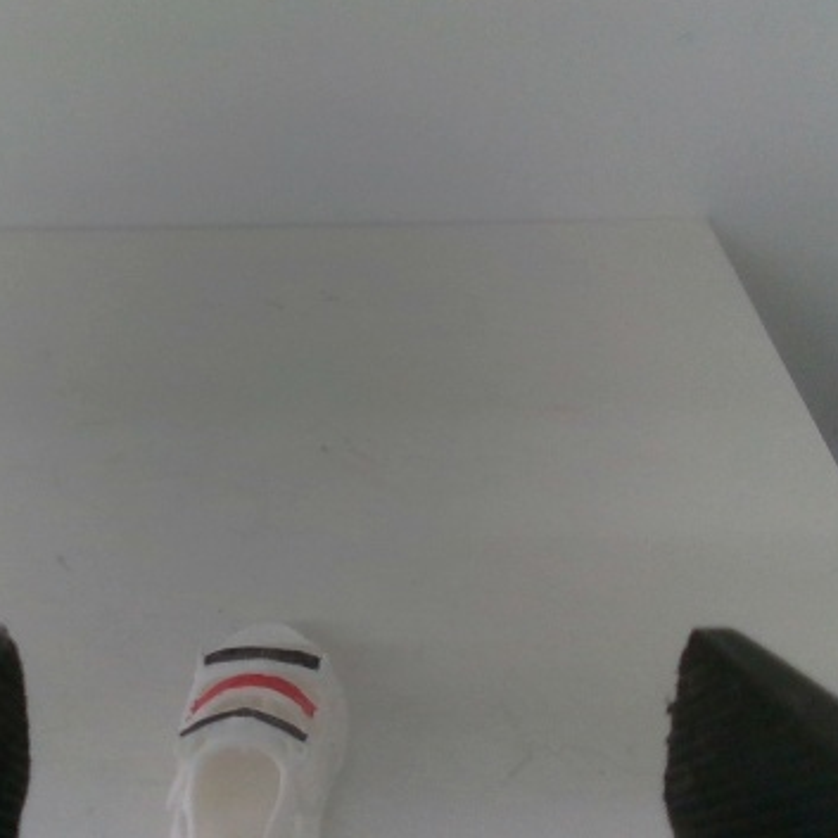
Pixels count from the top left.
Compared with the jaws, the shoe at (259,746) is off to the left.
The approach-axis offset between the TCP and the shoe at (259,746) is 17cm.
